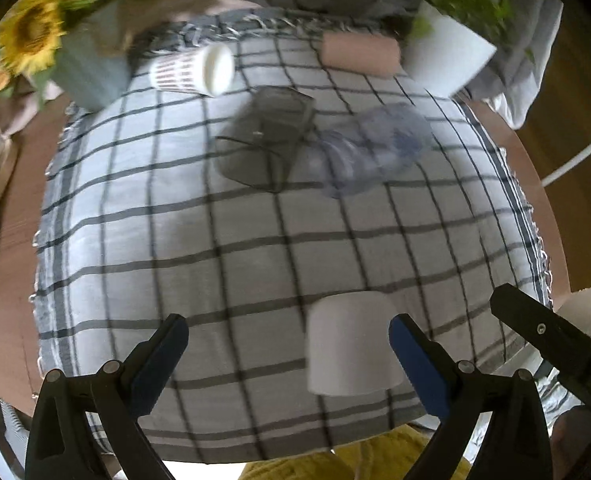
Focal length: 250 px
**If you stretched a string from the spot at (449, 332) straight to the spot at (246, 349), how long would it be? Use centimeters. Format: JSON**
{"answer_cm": 19.6}

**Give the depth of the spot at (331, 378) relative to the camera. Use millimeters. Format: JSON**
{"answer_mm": 174}

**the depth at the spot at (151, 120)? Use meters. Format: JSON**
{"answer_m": 0.237}

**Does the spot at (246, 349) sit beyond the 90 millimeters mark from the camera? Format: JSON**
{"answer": true}

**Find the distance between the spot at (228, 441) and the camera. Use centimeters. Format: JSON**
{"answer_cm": 14.9}

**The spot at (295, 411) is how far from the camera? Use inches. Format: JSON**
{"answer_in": 6.5}

